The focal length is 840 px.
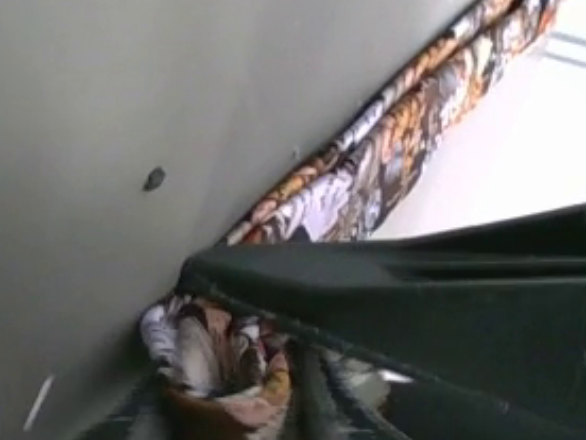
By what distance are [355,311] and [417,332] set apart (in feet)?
0.034

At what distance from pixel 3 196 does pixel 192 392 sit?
0.128ft

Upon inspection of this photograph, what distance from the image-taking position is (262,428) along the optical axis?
11.0 cm

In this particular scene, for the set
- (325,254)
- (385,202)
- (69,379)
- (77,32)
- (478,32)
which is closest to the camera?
(77,32)

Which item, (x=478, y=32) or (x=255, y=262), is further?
(x=478, y=32)

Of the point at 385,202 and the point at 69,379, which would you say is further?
the point at 385,202

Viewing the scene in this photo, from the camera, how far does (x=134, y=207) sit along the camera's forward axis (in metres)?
0.127

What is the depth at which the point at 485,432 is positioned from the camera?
0.157 meters

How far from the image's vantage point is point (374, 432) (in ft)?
0.339

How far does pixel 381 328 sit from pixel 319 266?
16mm

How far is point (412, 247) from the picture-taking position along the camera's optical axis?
153 mm

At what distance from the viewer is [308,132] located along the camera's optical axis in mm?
195

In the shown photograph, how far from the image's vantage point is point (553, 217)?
16.5cm

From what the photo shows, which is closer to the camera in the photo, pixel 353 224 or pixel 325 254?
pixel 325 254

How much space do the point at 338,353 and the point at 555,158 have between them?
734 millimetres

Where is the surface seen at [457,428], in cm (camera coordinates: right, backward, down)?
(3.1, -15.8, 4.0)

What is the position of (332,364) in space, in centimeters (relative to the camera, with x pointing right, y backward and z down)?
(0.6, -13.2, 2.3)

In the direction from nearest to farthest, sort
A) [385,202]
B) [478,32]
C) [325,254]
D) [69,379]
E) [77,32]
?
[77,32] → [69,379] → [325,254] → [385,202] → [478,32]

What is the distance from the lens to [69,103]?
101 millimetres

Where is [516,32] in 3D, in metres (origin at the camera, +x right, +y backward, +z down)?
(0.102, -0.386, -0.085)

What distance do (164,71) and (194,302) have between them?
43mm

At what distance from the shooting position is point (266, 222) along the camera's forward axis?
0.557 ft

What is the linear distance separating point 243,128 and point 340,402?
62 millimetres
